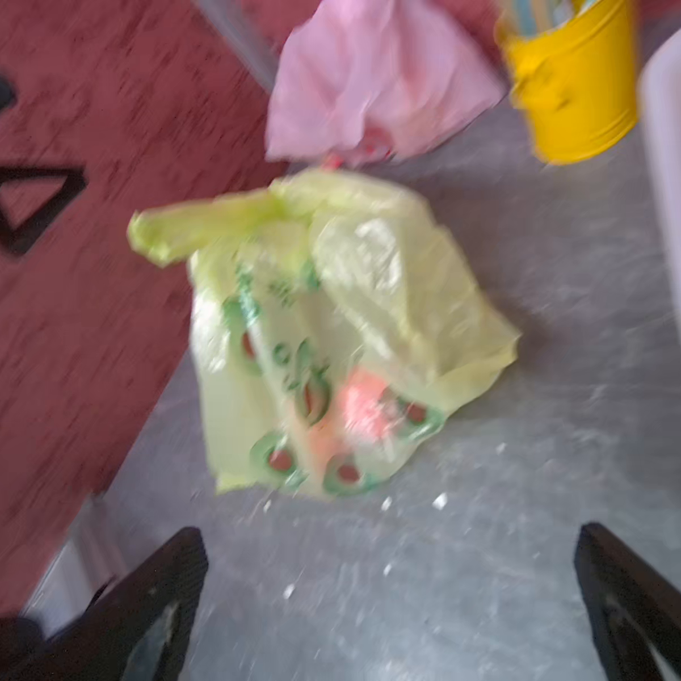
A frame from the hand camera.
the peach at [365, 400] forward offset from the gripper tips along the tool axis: 16.5 centimeters
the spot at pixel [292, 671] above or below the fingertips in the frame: below
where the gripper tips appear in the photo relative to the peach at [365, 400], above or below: below
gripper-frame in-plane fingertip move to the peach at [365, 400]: 1.5 centimeters to the left and 7.6 centimeters down
